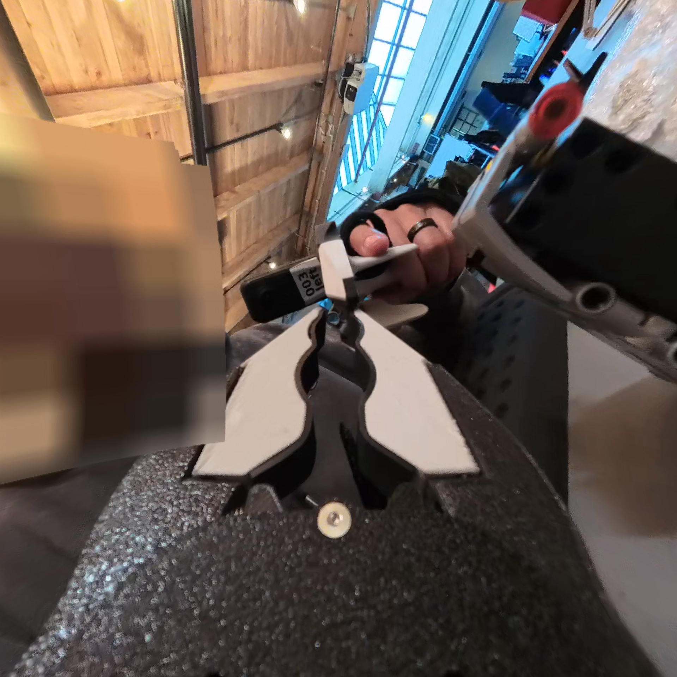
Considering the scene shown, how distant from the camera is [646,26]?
23.7 cm

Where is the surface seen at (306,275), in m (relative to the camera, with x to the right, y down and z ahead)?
(-0.030, -0.061, 0.272)

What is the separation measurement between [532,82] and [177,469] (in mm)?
3307

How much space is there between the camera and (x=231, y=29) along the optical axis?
2.824 metres

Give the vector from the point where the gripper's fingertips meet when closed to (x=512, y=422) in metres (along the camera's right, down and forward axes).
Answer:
(0.103, 0.064, 0.015)

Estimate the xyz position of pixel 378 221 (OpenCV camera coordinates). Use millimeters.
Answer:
(31, -90, 218)

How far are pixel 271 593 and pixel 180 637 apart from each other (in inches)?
0.49

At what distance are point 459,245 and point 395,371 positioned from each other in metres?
0.162

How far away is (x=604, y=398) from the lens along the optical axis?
14.3 centimetres

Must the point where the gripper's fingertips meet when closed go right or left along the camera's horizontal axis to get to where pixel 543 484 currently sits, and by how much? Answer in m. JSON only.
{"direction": "right", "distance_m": 0.045}

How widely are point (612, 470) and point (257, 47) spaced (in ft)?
15.234

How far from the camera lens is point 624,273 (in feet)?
0.210

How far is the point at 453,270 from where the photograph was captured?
22.2 cm

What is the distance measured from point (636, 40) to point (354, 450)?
0.446 m

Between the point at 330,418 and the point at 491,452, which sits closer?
the point at 491,452

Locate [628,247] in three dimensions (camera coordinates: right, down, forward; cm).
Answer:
(6.4, -2.0, 6.2)

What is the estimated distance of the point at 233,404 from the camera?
0.081 m

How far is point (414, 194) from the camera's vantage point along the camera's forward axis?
25.2 cm

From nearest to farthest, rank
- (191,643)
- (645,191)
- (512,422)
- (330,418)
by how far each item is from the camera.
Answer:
(191,643) < (645,191) < (512,422) < (330,418)

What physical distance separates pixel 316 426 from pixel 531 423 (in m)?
0.210

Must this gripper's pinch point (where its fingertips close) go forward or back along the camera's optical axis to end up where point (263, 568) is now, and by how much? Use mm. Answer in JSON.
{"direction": "back", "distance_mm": 107}

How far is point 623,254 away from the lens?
6.3 cm

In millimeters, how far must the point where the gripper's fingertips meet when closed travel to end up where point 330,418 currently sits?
200

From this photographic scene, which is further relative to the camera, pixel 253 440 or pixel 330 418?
pixel 330 418

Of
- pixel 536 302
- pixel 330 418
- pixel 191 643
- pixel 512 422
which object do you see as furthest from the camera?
pixel 330 418

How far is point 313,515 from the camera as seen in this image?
0.052m

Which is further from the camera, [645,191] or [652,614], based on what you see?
[652,614]
